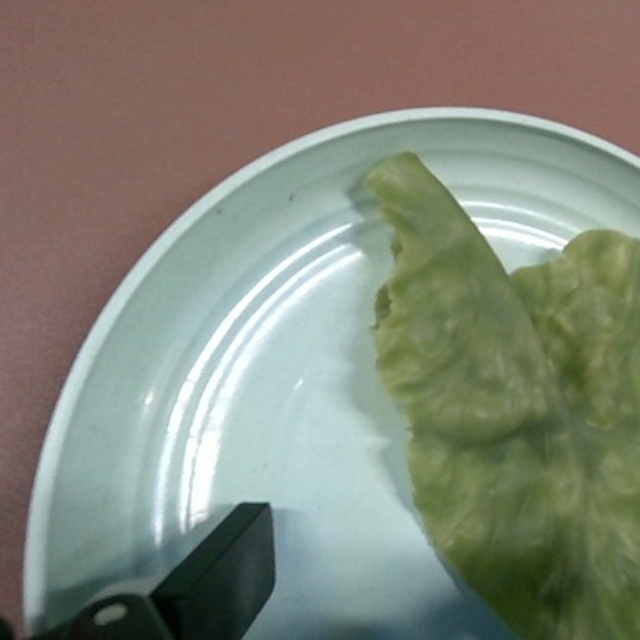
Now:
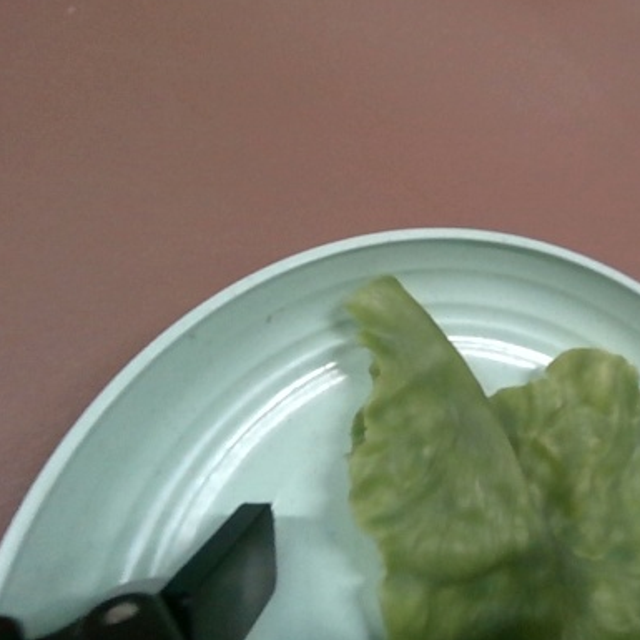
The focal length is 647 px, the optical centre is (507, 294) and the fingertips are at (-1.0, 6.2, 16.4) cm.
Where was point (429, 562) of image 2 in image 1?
[453, 426]
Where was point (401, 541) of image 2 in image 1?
[426, 406]
